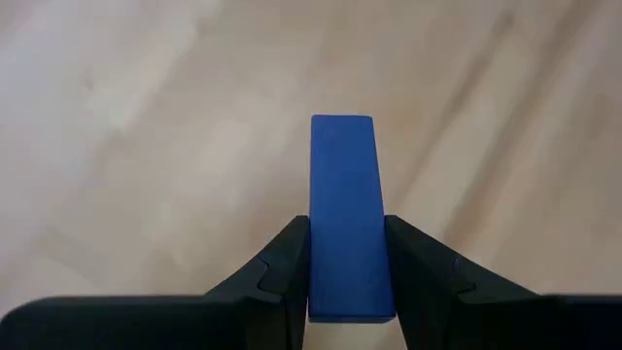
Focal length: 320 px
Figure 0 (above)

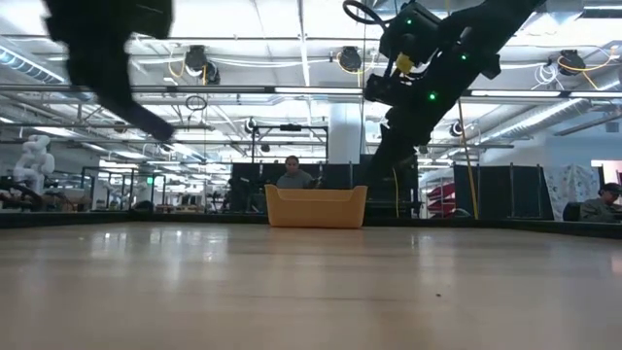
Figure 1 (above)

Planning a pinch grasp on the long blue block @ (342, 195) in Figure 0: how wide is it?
2.4 cm
